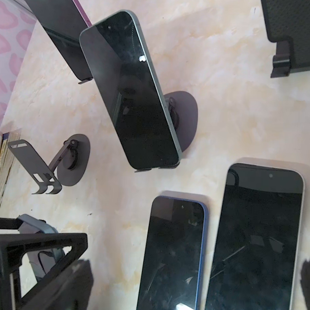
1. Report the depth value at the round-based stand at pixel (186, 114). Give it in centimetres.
The camera is 27.6 centimetres from the round-based stand at pixel (186, 114).
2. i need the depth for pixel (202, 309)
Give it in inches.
It's about 8.5 inches away.
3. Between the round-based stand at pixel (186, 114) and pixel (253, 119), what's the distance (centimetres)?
About 8.4 centimetres apart.
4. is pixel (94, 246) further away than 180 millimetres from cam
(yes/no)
yes
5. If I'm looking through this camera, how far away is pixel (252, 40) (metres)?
It's roughly 0.239 metres from the lens.
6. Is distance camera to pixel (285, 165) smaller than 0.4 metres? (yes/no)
yes
